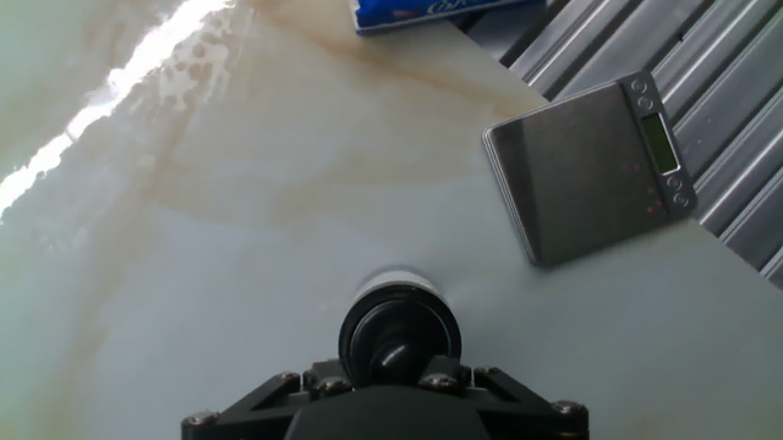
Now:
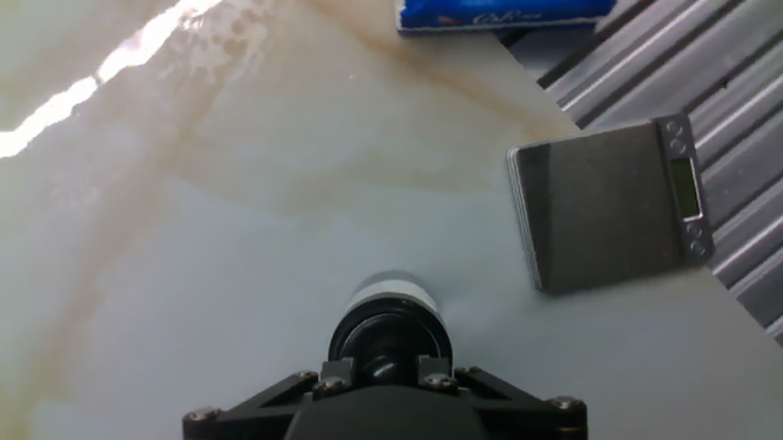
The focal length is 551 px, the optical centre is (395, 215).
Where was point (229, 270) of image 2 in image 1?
[226, 290]
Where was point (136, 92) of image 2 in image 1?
[110, 129]
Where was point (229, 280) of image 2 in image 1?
[227, 300]
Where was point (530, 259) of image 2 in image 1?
[519, 234]
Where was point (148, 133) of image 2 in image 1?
[127, 168]
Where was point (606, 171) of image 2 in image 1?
[579, 138]
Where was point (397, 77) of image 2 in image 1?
[363, 77]
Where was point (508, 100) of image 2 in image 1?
[474, 84]
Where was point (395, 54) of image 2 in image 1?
[358, 55]
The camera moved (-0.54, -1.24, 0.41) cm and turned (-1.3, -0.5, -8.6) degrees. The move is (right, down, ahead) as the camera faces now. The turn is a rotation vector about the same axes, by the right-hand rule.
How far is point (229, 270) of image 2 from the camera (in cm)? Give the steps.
Same point in image 1: (226, 290)
Lens distortion: small
With the camera's turn undone = (226, 290) rotated by (1.3, 0.5, 8.6) degrees = (223, 252)
Disparity in y = 252 - 270 = -18 px
Pixels from centre = 252 - 215 = 37 px
Depth = (focal length * move down - pixels from centre * move ahead) / disparity = (551 * (-1.24) - 37 * 0.41) / (-18) = (-683.24 - 15.17) / (-18) = -698.41 / (-18) = 38.8 cm
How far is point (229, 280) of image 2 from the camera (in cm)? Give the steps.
Same point in image 1: (227, 300)
Lens distortion: small
With the camera's turn undone = (227, 300) rotated by (1.3, 0.5, 8.6) degrees = (223, 262)
Disparity in y = 262 - 280 = -18 px
Pixels from centre = 262 - 215 = 47 px
Depth = (focal length * move down - pixels from centre * move ahead) / disparity = (551 * (-1.24) - 47 * 0.41) / (-18) = (-683.24 - 19.27) / (-18) = -702.51 / (-18) = 39.0 cm
